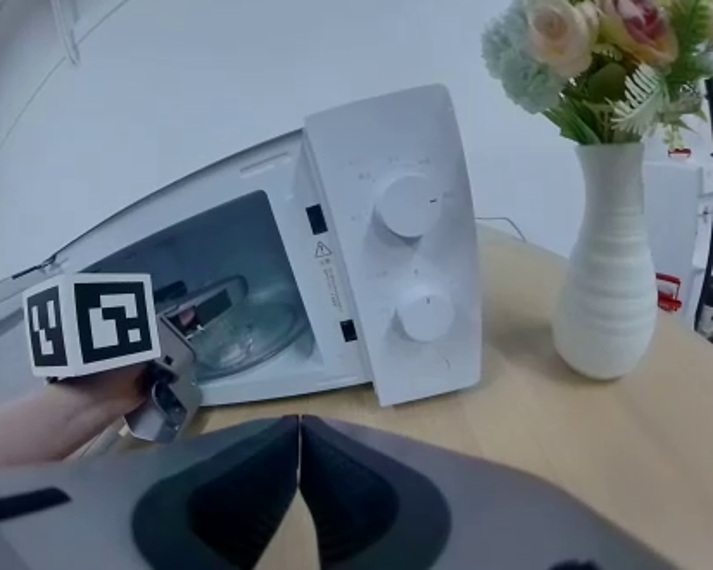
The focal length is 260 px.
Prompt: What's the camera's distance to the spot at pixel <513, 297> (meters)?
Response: 0.382

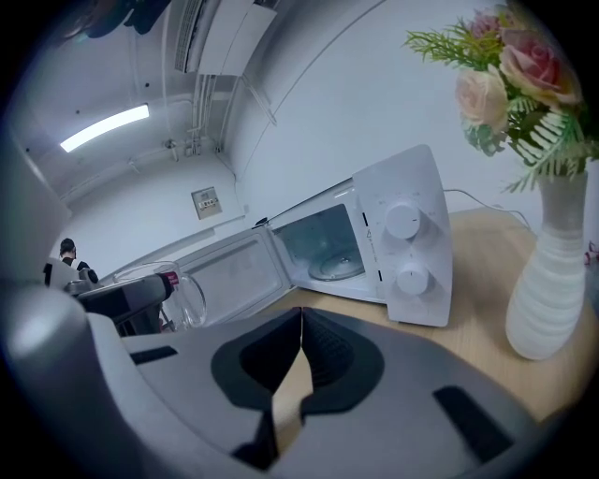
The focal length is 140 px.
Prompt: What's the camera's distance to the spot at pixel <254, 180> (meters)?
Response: 2.071

